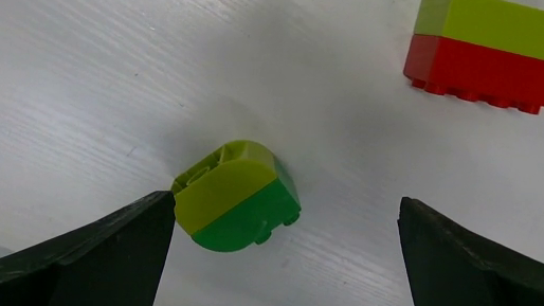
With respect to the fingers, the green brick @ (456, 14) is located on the right.
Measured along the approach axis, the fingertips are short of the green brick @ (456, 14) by 7.0 centimetres.
